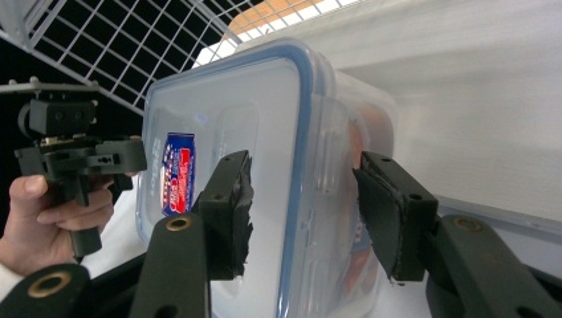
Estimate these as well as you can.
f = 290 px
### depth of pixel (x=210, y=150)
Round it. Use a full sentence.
The range from the camera to pixel (x=210, y=150) is 17 cm.

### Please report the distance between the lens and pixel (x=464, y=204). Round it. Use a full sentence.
The camera sees pixel (x=464, y=204) at a depth of 13 cm.

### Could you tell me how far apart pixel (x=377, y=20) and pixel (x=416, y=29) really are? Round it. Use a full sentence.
The 3D distance between pixel (x=377, y=20) and pixel (x=416, y=29) comes to 4 cm.

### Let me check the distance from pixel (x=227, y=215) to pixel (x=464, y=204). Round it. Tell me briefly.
Straight-line distance, pixel (x=227, y=215) to pixel (x=464, y=204): 11 cm.

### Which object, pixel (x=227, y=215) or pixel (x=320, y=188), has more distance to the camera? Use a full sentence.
When pixel (x=227, y=215) and pixel (x=320, y=188) are compared by camera distance, the farther is pixel (x=320, y=188).

